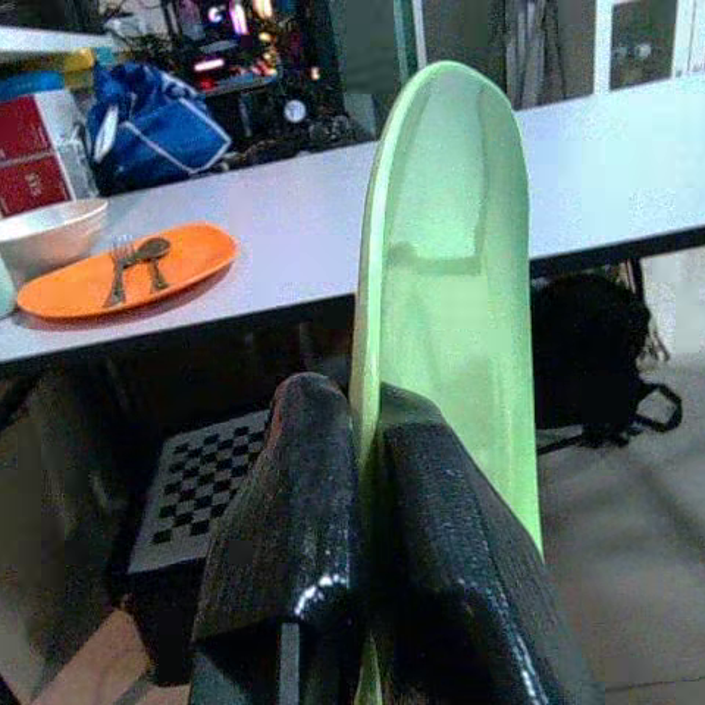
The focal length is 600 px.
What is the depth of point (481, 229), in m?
0.177
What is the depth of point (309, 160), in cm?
97.8
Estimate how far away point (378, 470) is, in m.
0.078
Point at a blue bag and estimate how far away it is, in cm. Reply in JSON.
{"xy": [168, 140], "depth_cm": 115.4}
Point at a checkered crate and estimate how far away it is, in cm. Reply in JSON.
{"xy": [206, 463], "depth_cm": 107.6}
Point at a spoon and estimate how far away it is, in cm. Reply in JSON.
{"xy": [154, 248], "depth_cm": 65.3}
